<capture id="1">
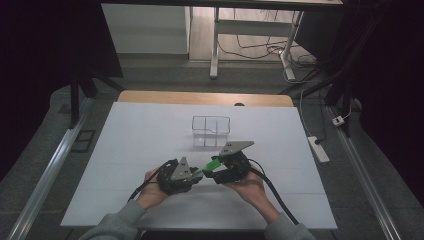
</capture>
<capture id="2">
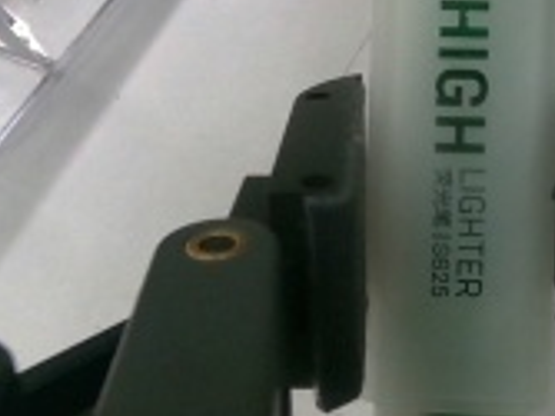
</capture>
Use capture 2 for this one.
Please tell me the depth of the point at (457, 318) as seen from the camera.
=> Approx. 81 millimeters.
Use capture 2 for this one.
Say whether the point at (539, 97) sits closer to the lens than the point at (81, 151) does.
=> Yes.
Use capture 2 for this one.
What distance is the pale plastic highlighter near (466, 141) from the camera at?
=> Approx. 80 millimeters.
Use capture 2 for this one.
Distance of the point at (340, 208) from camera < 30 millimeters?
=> No.
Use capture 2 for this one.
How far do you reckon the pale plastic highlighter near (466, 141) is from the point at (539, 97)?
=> Approx. 10 millimeters.
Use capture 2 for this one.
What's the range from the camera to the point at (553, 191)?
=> Approx. 82 millimeters.
